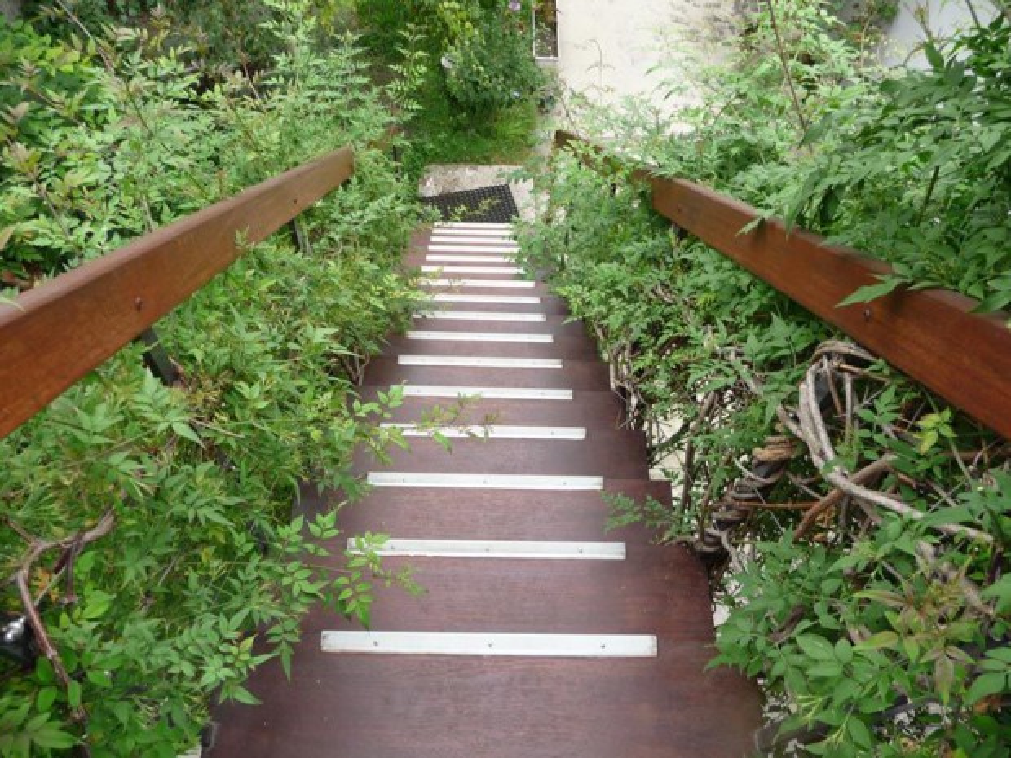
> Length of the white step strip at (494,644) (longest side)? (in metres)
Roughly 0.58 metres
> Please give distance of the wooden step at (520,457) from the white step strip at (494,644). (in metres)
Roughly 0.64 metres
